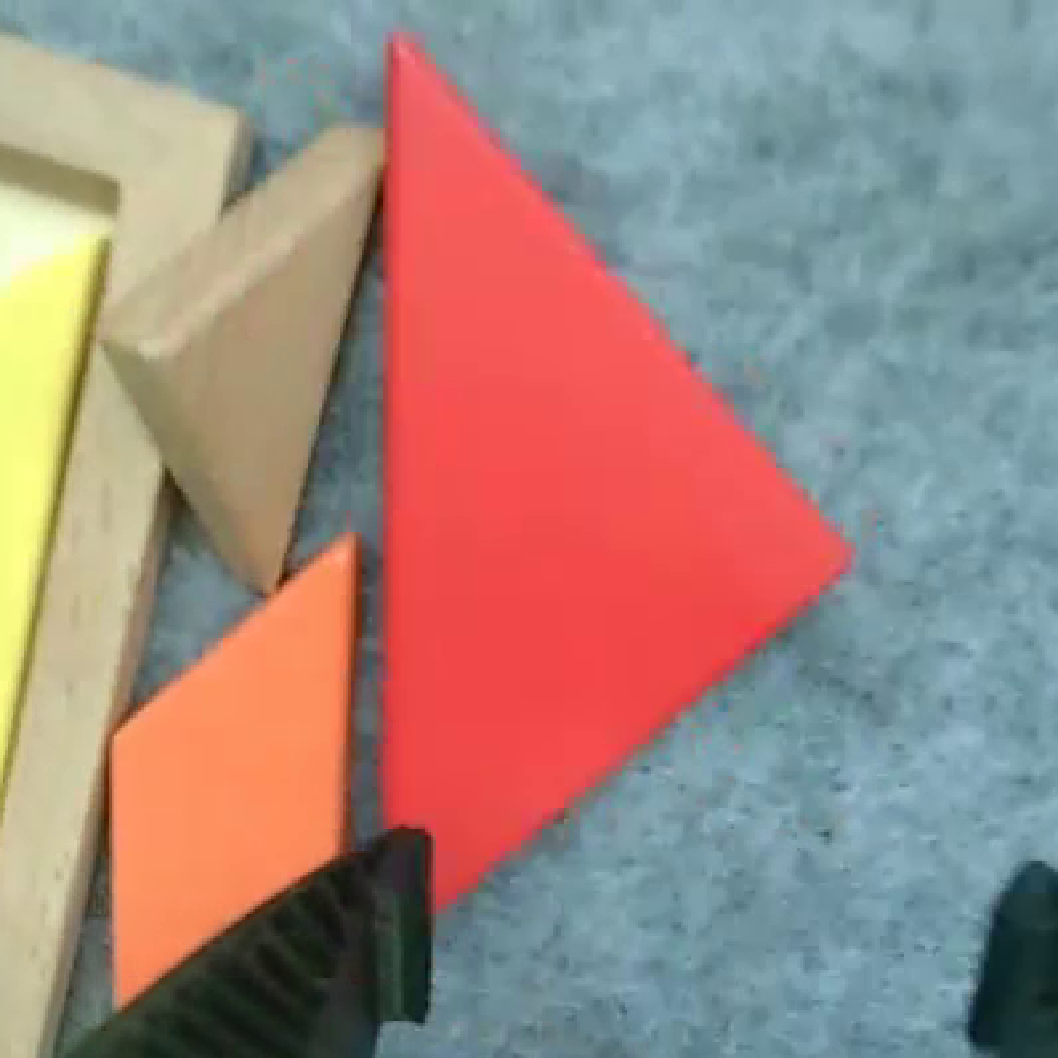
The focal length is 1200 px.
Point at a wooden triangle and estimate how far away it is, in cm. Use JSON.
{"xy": [253, 330], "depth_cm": 11.1}
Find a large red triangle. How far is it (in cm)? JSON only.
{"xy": [546, 559], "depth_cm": 12.2}
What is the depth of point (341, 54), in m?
0.116
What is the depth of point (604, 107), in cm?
11.7
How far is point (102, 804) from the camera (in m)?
0.135
